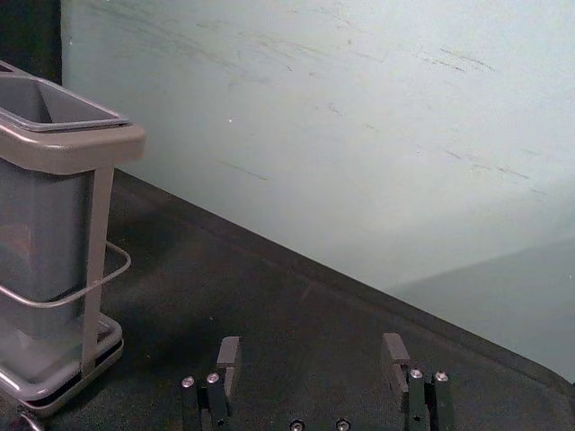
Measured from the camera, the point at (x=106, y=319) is 0.24 meters away.
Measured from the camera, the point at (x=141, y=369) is 0.25 meters away.
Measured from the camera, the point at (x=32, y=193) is 0.14 meters away.
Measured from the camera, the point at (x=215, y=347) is 0.28 meters away.
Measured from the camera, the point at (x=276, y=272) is 0.39 meters away.
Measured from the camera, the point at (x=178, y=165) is 0.79 meters away.
